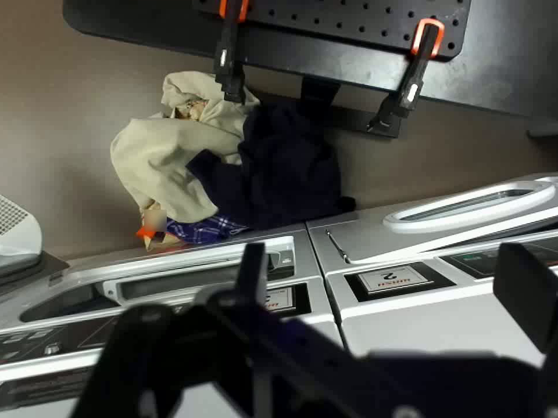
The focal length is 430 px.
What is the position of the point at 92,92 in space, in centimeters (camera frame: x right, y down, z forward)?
(-64.3, -40.3, 150.9)

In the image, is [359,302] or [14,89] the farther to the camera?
[14,89]

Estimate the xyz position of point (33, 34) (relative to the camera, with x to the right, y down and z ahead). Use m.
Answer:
(-0.838, -0.598, 1.506)

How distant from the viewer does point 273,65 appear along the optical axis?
19.69 inches

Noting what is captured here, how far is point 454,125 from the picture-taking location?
58.96 inches

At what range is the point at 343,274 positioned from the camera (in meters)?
0.654

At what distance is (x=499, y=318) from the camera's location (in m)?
0.424

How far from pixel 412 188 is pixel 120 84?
109.6 cm

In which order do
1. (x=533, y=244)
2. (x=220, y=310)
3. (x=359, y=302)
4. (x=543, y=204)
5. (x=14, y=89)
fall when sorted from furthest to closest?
(x=14, y=89) → (x=543, y=204) → (x=533, y=244) → (x=359, y=302) → (x=220, y=310)

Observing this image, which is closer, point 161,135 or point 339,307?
point 339,307

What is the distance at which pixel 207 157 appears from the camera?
1375mm

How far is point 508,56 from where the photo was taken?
1.685ft

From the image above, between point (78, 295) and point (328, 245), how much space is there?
68.1 centimetres

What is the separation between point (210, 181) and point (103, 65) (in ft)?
1.911

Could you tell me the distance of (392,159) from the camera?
1.518 m

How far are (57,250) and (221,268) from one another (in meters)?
0.713

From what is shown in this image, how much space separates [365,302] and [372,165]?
1076 millimetres

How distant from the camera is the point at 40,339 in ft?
1.970

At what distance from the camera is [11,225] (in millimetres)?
1063

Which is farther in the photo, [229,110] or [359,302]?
[229,110]

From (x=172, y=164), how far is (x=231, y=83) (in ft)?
2.835

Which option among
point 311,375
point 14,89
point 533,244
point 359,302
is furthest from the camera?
point 14,89

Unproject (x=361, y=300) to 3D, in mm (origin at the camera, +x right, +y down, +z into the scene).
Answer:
(102, 113, 521)
